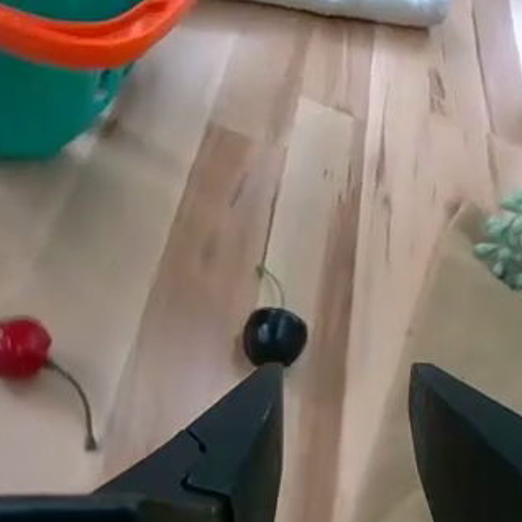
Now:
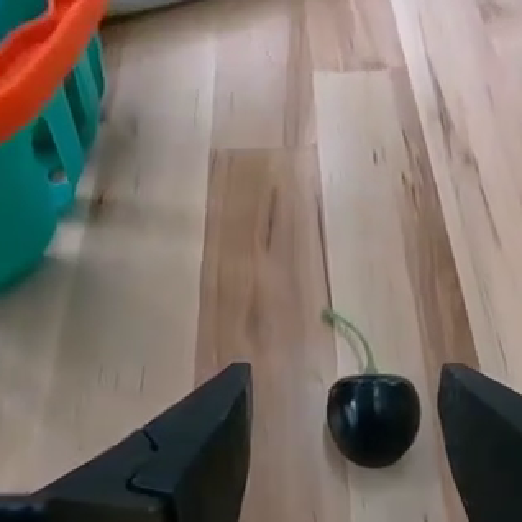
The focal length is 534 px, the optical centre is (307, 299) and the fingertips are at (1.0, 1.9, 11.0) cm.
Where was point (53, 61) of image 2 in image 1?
[163, 28]
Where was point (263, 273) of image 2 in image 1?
[223, 223]
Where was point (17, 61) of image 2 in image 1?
[140, 20]
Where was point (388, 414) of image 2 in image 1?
[287, 337]
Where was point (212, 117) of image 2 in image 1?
[215, 97]
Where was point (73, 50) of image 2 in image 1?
[173, 23]
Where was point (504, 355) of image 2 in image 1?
[366, 336]
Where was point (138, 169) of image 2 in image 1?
[149, 113]
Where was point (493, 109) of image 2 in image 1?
[414, 175]
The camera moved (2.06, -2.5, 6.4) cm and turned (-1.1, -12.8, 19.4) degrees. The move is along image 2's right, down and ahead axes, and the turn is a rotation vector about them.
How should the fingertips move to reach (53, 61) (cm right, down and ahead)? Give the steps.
Match in image 1: (163, 28)
Lens distortion: small
Without the rotation = (163, 28) rotated by (1.1, 12.8, -19.4) degrees = (204, 71)
Parallax in x = 204 − 53 = 151 px
Pixels from centre = 204 − 307 = -103 px
Depth = (focal length × move right − pixels from centre × move ahead) ÷ parallax = (534 × 2.06 − (-103) × 6.4) ÷ 151 = (1100.04 − (-659.2)) ÷ 151 = 1759.24 ÷ 151 = 11.7 cm
Right of the camera = (x − centre x) × depth ÷ focal length = (53 − 307) × 11.7 ÷ 534 = -5.6 cm
Down from the camera = (y − centre y) × depth ÷ focal length = (61 − 299) × 11.7 ÷ 534 = -5.2 cm
From the fingertips = (right, down, depth) − fingertips = (-5.6, -5.2, 11.7) − (1.0, 1.9, 11.0) = (-6.6, -7.1, 0.7) cm
Is that point where the fingertips would close? no
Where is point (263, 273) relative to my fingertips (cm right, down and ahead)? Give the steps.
Match in image 1: (223, 223)
Lens distortion: small
Without the rotation = (223, 223) rotated by (1.1, 12.8, -19.4) degrees = (319, 226)
Parallax in x = 319 − 263 = 56 px
Pixels from centre = 319 − 307 = 12 px
Depth = (focal length × move right − pixels from centre × move ahead) ÷ parallax = (534 × 2.06 − 12 × 6.4) ÷ 56 = (1100.04 − 76.8) ÷ 56 = 1023.24 ÷ 56 = 18.3 cm
Right of the camera = (x − centre x) × depth ÷ focal length = (263 − 307) × 18.3 ÷ 534 = -1.5 cm
Down from the camera = (y − centre y) × depth ÷ focal length = (273 − 299) × 18.3 ÷ 534 = -0.9 cm
From the fingertips = (right, down, depth) − fingertips = (-1.5, -0.9, 18.3) − (1.0, 1.9, 11.0) = (-2.5, -2.8, 7.3) cm
Is that point where the fingertips would close? no
